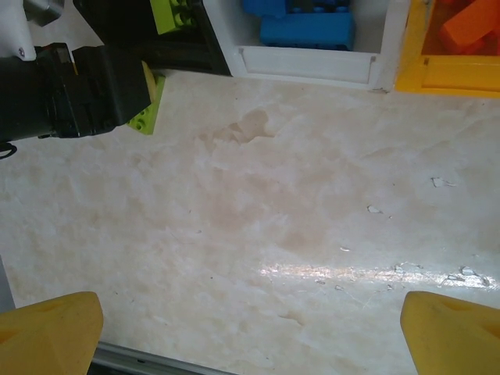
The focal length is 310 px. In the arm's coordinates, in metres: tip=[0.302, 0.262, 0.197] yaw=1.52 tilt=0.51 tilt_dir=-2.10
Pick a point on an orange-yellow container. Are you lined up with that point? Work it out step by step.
Orange-yellow container: pixel (452, 73)
Going straight down, the gripper lands at: (350, 188)
Gap right in the image ≈ 0.059 m
Gap up in the image ≈ 0.083 m
Image right, in the arm's axes = (cos(yaw), sin(yaw)) = (cos(1.52), sin(1.52)) = (0.051, 0.999)
Image up, in the arm's axes = (-sin(yaw), cos(yaw)) = (-0.999, 0.051)
Move = gap right * image right + gap up * image up = 0.059 * (0.051, 0.999) + 0.083 * (-0.999, 0.051) = (-0.080, 0.063) m
Goal = tip + move = (0.302, 0.262) + (-0.080, 0.063) = (0.222, 0.325) m
Length of the move = sqrt((-0.080)^2 + 0.063^2) = 0.102 m
Lined up (within 0.02 m)? 0.102 >= 0.02, so no
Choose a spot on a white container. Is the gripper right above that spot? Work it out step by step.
White container: pixel (305, 66)
Going straight down, the gripper lands at: (350, 188)
Gap right in the image ≈ -0.031 m
Gap up in the image ≈ 0.093 m
Image right, in the arm's axes = (cos(yaw), sin(yaw)) = (cos(1.52), sin(1.52)) = (0.051, 0.999)
Image up, in the arm's axes = (-sin(yaw), cos(yaw)) = (-0.999, 0.051)
Move = gap right * image right + gap up * image up = -0.031 * (0.051, 0.999) + 0.093 * (-0.999, 0.051) = (-0.094, -0.026) m
Goal = tip + move = (0.302, 0.262) + (-0.094, -0.026) = (0.208, 0.236) m
Length of the move = sqrt((-0.094)^2 + (-0.026)^2) = 0.098 m
Lined up (within 0.02 m)? 0.098 >= 0.02, so no
